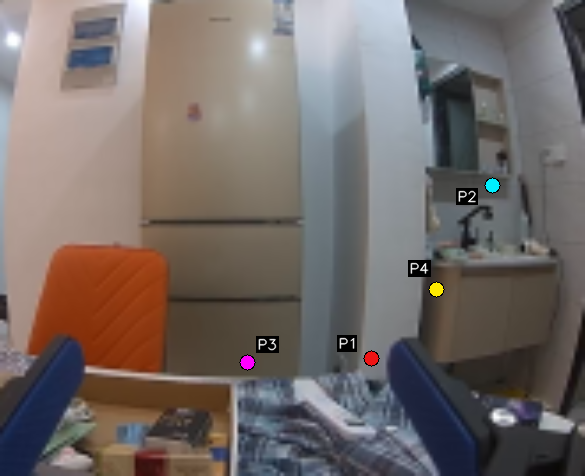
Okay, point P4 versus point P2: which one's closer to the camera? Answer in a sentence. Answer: Of point P4 and point P2, the lower depth value goes to point P4.
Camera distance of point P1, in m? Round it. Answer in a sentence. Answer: Measured from the camera, point P1 is 1.3 meters away.
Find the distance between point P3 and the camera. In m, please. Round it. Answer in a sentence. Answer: Relative to the camera, point P3 sits at a depth of 1.2 meters.
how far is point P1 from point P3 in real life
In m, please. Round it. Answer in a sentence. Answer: In the real scene, point P3 and point P1 are separated by 0.5 meters, point to point.
